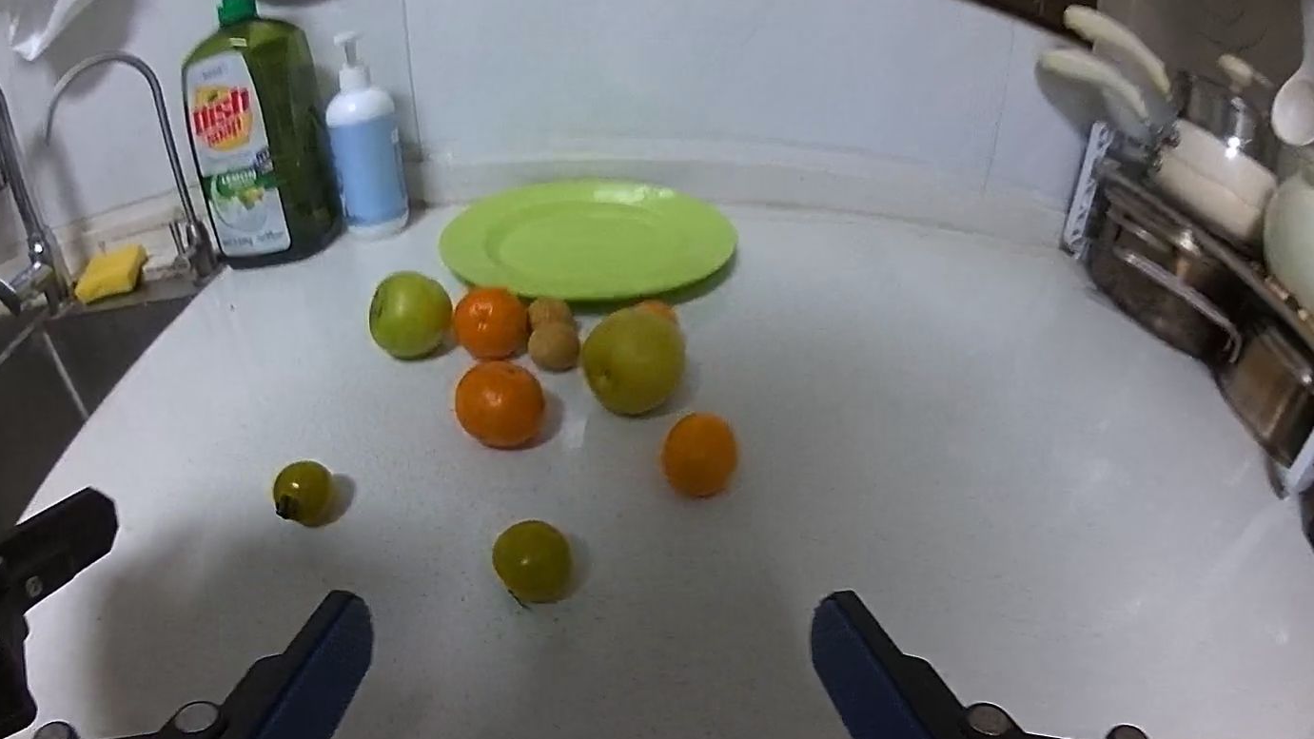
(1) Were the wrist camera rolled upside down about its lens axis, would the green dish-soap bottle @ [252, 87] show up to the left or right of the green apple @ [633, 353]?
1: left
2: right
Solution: 2
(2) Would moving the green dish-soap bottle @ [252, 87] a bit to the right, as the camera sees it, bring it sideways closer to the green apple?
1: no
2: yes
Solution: 2
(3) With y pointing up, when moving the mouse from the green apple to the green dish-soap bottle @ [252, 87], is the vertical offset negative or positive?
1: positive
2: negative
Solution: 1
